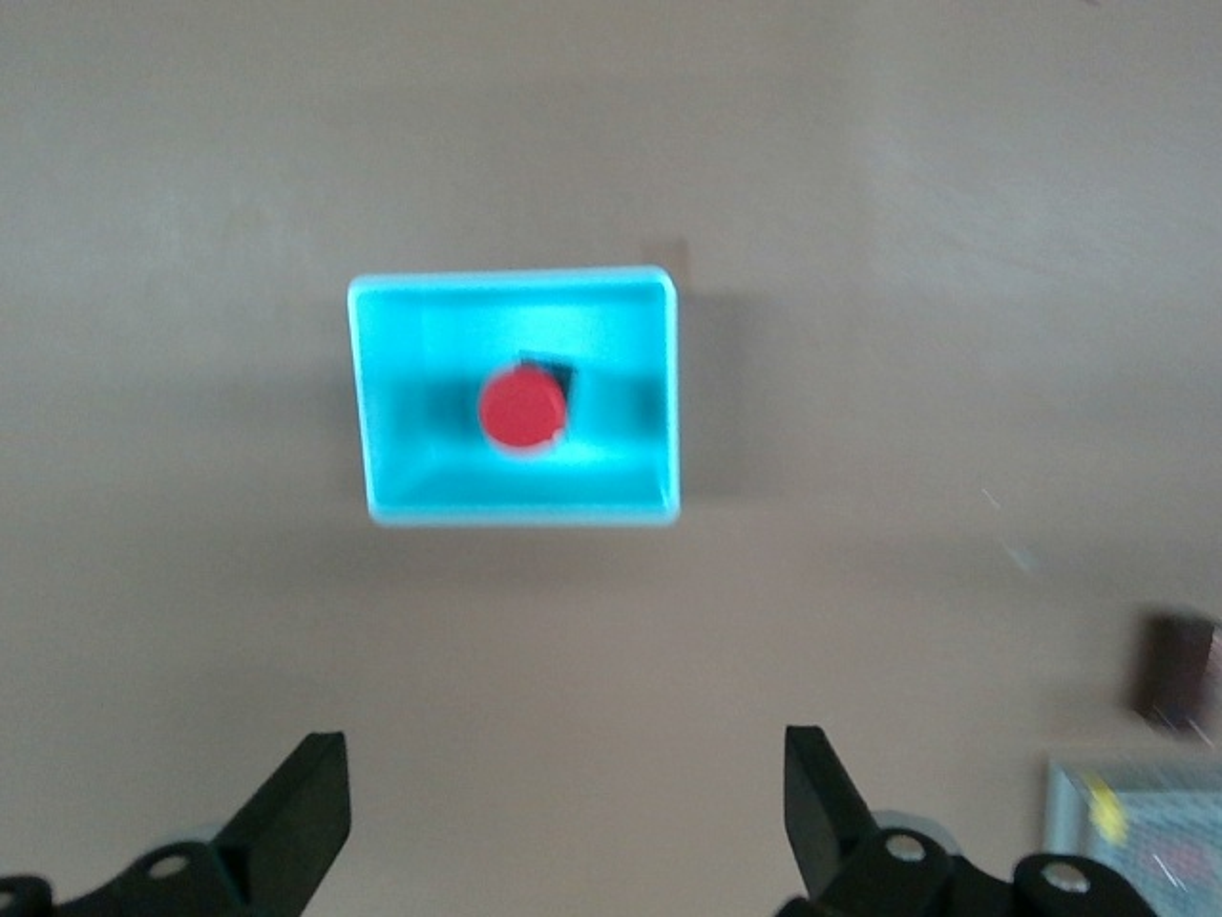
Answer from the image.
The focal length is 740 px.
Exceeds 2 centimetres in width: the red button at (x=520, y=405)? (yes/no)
Yes
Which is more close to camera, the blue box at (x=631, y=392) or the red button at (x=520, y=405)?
The red button sits closer.
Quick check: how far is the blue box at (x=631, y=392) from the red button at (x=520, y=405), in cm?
9.2 centimetres
